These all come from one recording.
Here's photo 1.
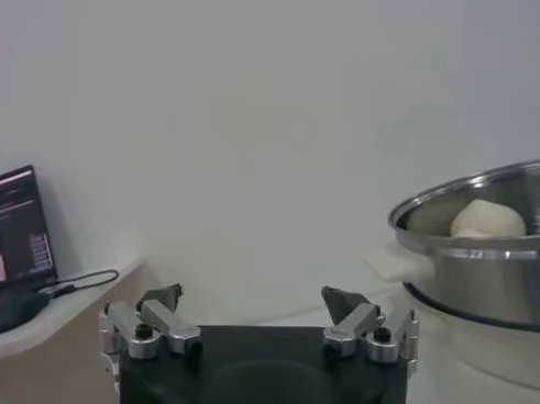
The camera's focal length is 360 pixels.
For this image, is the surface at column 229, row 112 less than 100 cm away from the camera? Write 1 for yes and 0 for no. 1
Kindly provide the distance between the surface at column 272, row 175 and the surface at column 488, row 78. around 42.3 cm
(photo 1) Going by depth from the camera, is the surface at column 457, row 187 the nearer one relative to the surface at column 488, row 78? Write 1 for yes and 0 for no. 1
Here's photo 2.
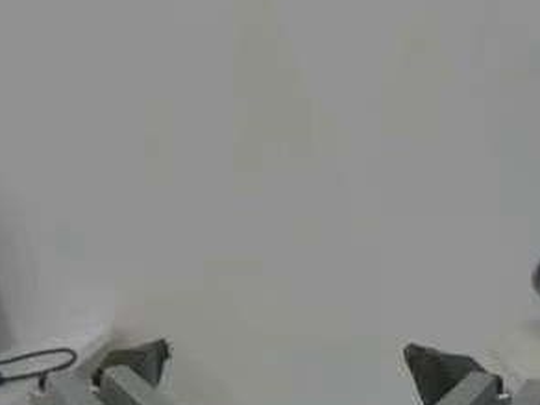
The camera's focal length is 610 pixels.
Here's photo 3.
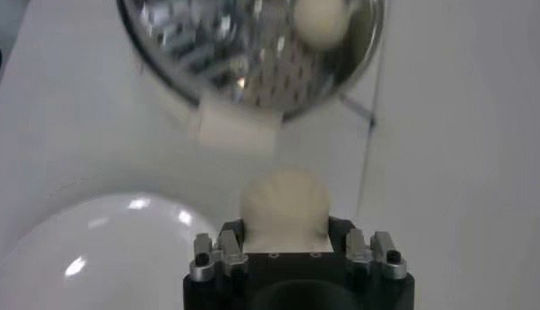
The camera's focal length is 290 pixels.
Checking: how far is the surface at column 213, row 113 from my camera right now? around 28.1 cm
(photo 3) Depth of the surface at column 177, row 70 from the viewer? around 31.4 cm
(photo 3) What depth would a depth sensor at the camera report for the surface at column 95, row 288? around 39.7 cm
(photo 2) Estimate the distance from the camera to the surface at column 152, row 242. around 78.0 cm
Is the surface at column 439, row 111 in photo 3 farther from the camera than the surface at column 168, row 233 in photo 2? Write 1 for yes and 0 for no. 0
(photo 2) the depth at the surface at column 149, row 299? around 78.5 cm
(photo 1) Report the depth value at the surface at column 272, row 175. around 73.5 cm
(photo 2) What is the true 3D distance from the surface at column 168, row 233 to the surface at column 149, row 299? around 8.9 cm
